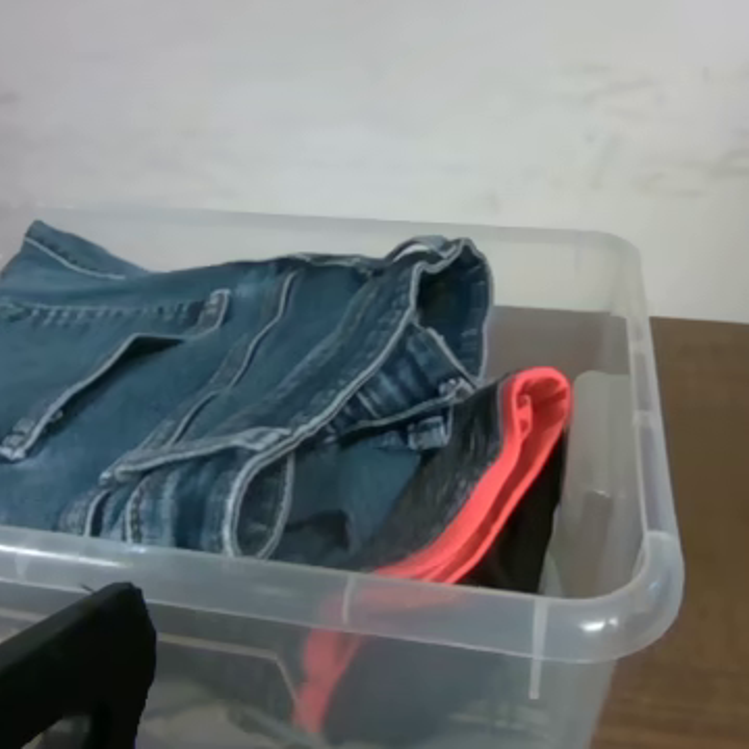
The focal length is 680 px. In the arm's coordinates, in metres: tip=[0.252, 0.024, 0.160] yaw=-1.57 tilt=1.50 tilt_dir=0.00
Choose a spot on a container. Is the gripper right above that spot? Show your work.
Container: at (646, 417)
Going straight down, the gripper lands: below the picture
Offset right in the picture ≈ 0.054 m
Offset up in the picture ≈ 0.110 m
Picture right, in the arm's axes = (cos(yaw), sin(yaw)) = (cos(-1.57), sin(-1.57)) = (0.001, -1.000)
Picture up, in the arm's axes = (-sin(yaw), cos(yaw)) = (1.000, 0.001)
Move = offset right · picture right + offset up · picture up = 0.054 · (0.001, -1.000) + 0.110 · (1.000, 0.001) = (0.110, -0.054) m
Target = tip + move = (0.252, 0.024) + (0.110, -0.054) = (0.362, -0.030) m
Length of the move = √(0.110² + (-0.054)²) = 0.123 m
Lined up (within 0.02 m)? 0.123 ≥ 0.02, so no
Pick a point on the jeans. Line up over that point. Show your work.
Jeans: at (125, 396)
Going straight down, the gripper lands: below the picture
Offset right in the picture ≈ -0.134 m
Offset up in the picture ≈ 0.158 m
Picture right, in the arm's axes = (cos(yaw), sin(yaw)) = (cos(-1.57), sin(-1.57)) = (0.001, -1.000)
Picture up, in the arm's axes = (-sin(yaw), cos(yaw)) = (1.000, 0.001)
Move = offset right · picture right + offset up · picture up = -0.134 · (0.001, -1.000) + 0.158 · (1.000, 0.001) = (0.158, 0.134) m
Target = tip + move = (0.252, 0.024) + (0.158, 0.134) = (0.410, 0.158) m
Length of the move = √(0.158² + 0.134²) = 0.207 m
Lined up to begin with (within 0.02 m)? 0.207 ≥ 0.02, so no
